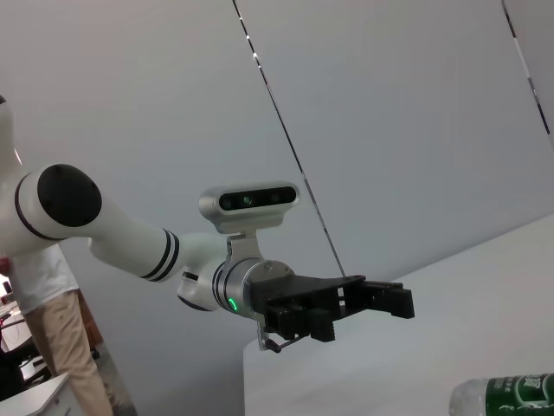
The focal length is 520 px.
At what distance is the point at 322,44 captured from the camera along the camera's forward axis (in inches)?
33.46

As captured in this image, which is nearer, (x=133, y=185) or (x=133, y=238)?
(x=133, y=238)

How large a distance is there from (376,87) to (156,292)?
494mm

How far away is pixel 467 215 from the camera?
898mm

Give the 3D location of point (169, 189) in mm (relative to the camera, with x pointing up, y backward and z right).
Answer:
(33, -864, -187)

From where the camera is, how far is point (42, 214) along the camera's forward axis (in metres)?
0.43

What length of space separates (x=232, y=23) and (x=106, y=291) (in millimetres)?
478

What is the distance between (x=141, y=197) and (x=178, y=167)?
78 millimetres

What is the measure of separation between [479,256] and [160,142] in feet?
1.76

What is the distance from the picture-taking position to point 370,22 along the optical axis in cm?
84.8

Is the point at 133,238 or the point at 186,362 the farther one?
the point at 186,362

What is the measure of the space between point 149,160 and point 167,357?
328 mm

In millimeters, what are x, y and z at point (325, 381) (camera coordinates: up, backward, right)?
(-197, -600, 49)

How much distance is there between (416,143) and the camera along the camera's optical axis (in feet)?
2.88

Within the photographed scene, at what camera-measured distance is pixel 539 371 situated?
0.46m

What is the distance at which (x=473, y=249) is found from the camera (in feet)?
2.82

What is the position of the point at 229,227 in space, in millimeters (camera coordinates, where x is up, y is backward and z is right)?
(-16, -459, -47)

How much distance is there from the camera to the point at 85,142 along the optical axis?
2.778ft

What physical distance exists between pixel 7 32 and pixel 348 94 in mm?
545

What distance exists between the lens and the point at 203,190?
86.8 centimetres

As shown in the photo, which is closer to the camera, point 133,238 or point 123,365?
point 133,238
